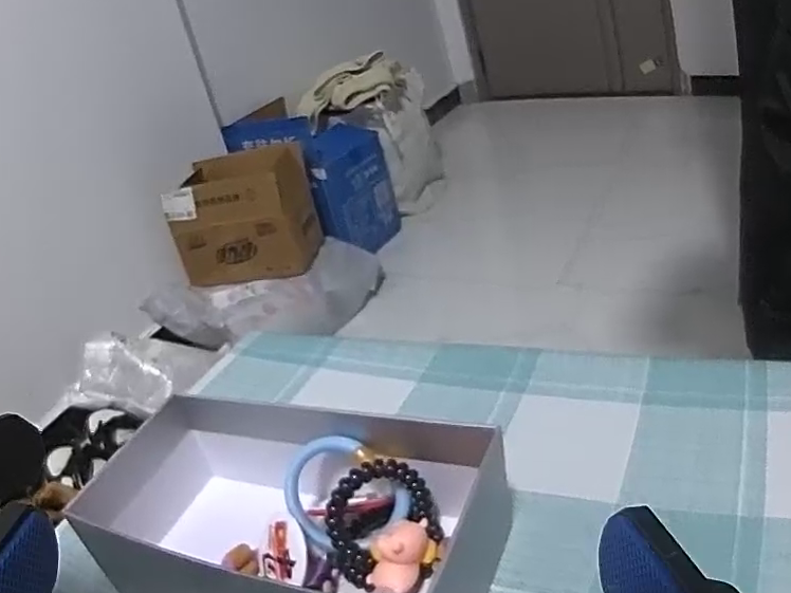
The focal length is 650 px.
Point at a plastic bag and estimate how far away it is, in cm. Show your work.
Pixel: (316, 300)
Edges: (173, 331), (381, 272)
Size in the image = √((381 − 173)² + (331 − 272)²) = 216 px
Physical size ≈ 44.9 cm
Depth = focal length × physical size / size in the image = 650 × 44.9 / 216 = 135.1 cm
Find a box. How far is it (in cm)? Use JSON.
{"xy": [194, 486], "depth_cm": 35.9}
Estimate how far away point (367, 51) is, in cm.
198.6
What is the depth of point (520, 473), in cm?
31.6
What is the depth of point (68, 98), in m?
1.124
